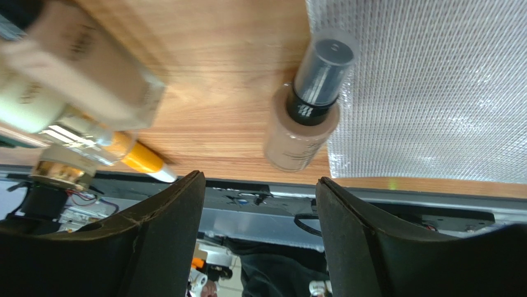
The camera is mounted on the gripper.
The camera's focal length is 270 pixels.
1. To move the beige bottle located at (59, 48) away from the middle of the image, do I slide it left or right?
left
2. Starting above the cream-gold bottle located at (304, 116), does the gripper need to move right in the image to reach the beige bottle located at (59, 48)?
no
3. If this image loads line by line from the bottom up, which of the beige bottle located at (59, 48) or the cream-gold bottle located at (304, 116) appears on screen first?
the cream-gold bottle
